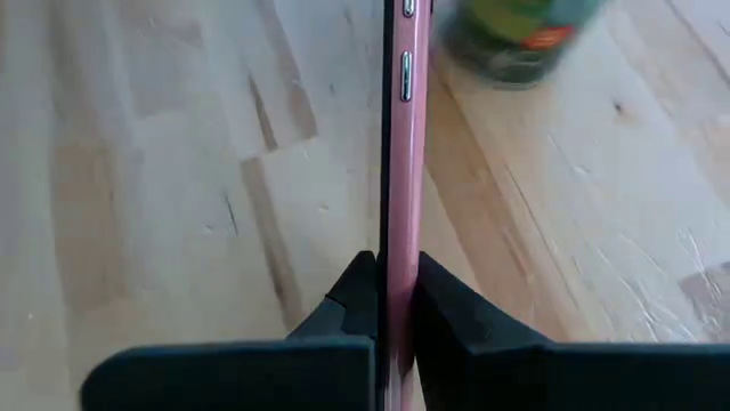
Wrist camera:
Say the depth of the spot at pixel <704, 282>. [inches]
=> 6.7
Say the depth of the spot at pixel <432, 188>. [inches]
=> 7.1
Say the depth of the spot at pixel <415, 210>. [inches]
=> 3.2
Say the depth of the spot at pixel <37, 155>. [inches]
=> 7.3
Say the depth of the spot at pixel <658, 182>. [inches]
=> 7.2
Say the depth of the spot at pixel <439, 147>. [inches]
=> 7.4
